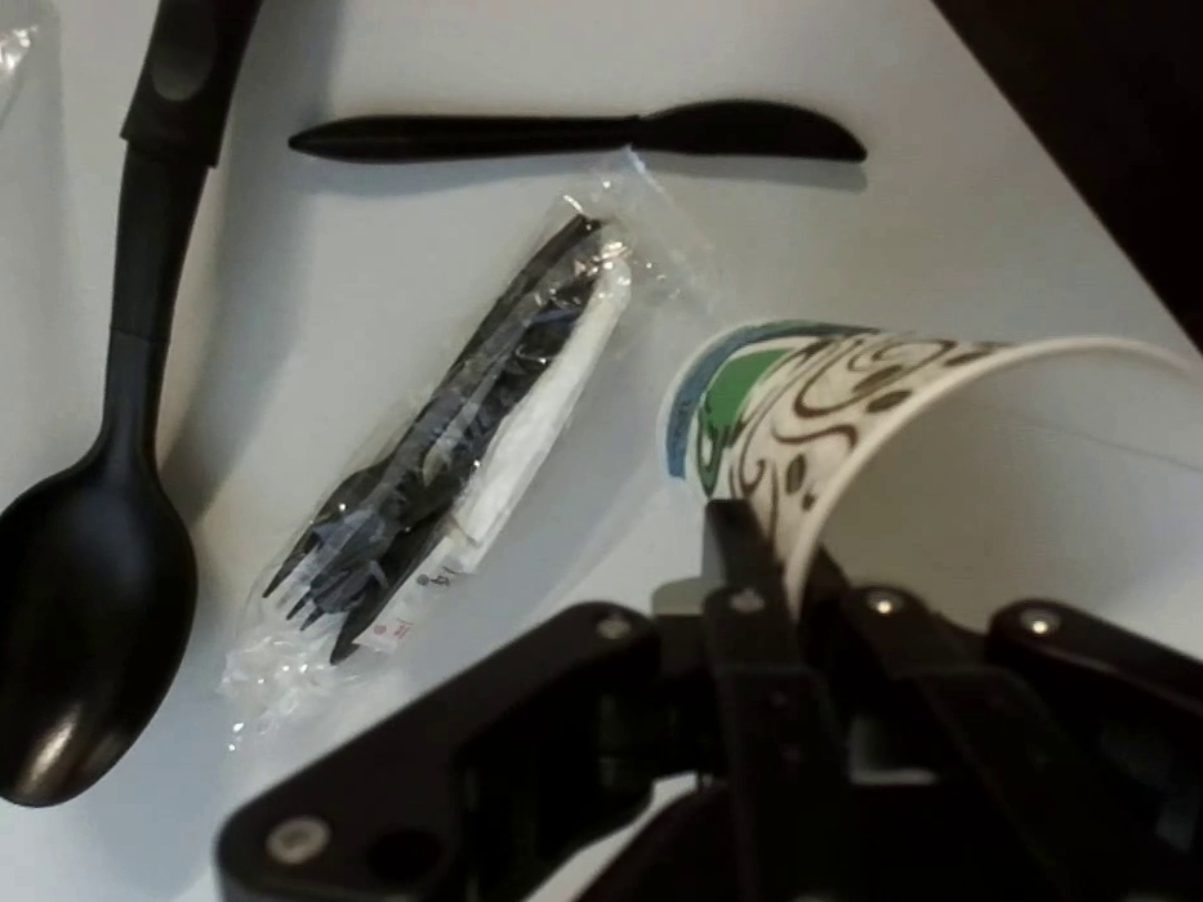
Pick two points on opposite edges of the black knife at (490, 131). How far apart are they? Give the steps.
Real size ≈ 15.3 cm
Edge pixels: (298, 132), (847, 131)
Size in pixels = √((847 − 298)² + (132 − 131)²) = 549 px
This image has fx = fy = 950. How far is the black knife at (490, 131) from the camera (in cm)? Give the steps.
Depth = focal length × real size ÷ size in pixels = 950 × 15.3 ÷ 549 = 26.5 cm
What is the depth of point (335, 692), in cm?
30.7
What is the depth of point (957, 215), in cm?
27.8
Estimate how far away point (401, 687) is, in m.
0.312
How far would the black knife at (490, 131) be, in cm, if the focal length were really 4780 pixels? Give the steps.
Depth = focal length × real size ÷ size in pixels = 4780 × 15.3 ÷ 549 = 133.2 cm
